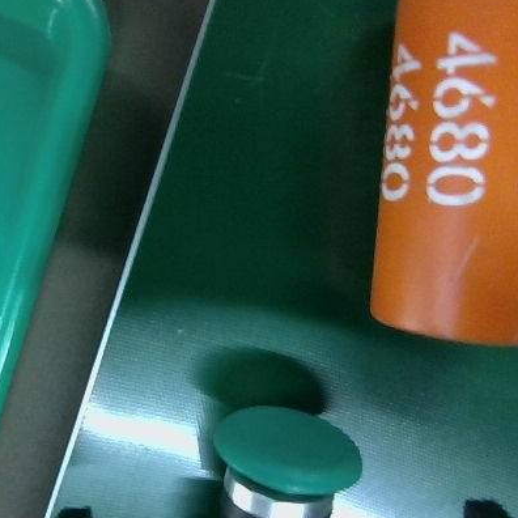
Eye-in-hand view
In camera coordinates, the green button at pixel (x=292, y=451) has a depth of 15.0cm.
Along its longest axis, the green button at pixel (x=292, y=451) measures 3.7cm.
